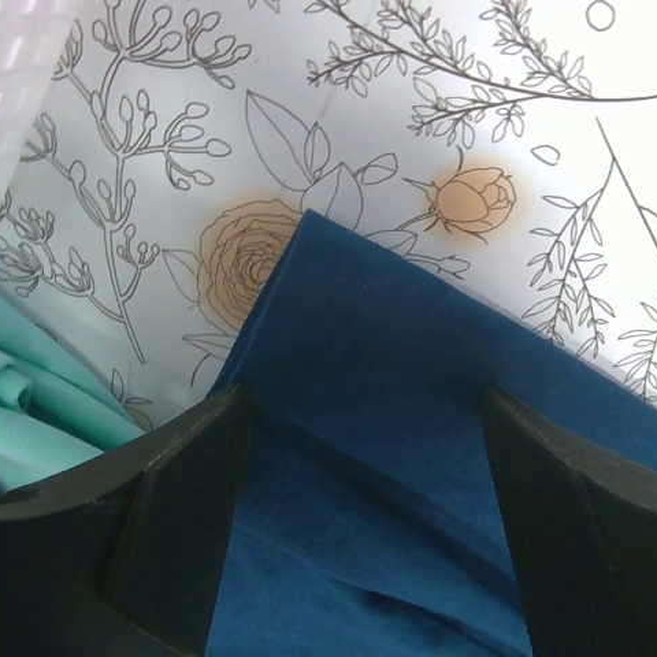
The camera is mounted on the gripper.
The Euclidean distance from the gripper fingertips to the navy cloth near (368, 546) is 5 centimetres.
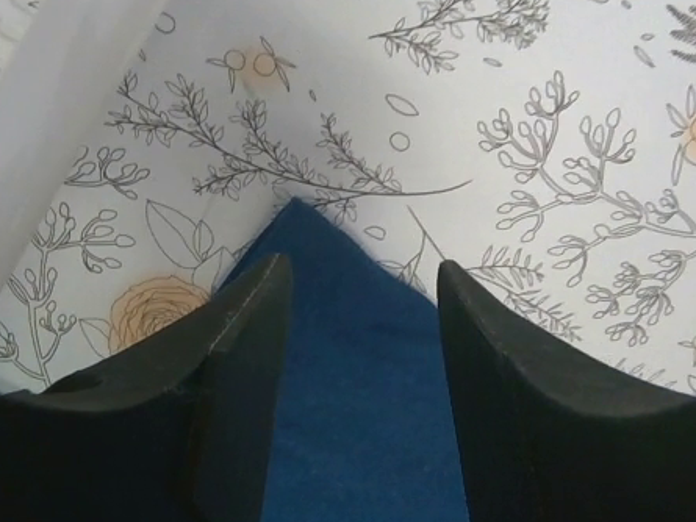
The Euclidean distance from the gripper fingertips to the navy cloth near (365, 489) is 11 centimetres.
